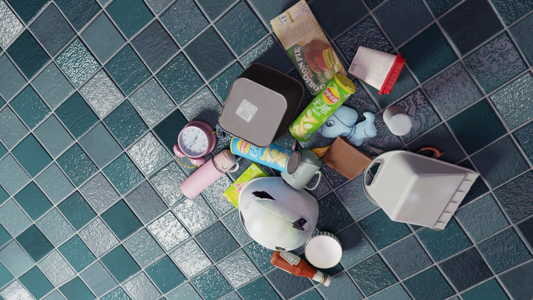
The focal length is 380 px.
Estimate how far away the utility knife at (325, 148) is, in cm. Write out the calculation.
Edge pixels: (312, 151), (342, 137)
Real size across the line of sight ≈ 10.0 cm
Size in pixels = sqrt((342 - 312)^2 + (151 - 137)^2) = 33 px
Distance from the camera = focal length * real size / size in pixels = 380 * 10.0 / 33 = 115.2 cm
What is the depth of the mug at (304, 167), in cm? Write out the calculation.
Edge pixels: (318, 156), (292, 186)
Real size across the line of sight ≈ 11.9 cm
Size in pixels = sqrt((318 - 292)^2 + (186 - 156)^2) = 40 px
Distance from the camera = focal length * real size / size in pixels = 380 * 11.9 / 40 = 113.0 cm
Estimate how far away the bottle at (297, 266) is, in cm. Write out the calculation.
Edge pixels: (272, 254), (331, 281)
Real size across the line of sight ≈ 21.3 cm
Size in pixels = sqrt((331 - 272)^2 + (281 - 254)^2) = 65 px
Distance from the camera = focal length * real size / size in pixels = 380 * 21.3 / 65 = 124.5 cm
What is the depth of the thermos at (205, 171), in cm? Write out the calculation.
Edge pixels: (181, 191), (235, 156)
Real size across the line of sight ≈ 20.6 cm
Size in pixels = sqrt((235 - 181)^2 + (191 - 156)^2) = 64 px
Distance from the camera = focal length * real size / size in pixels = 380 * 20.6 / 64 = 122.3 cm
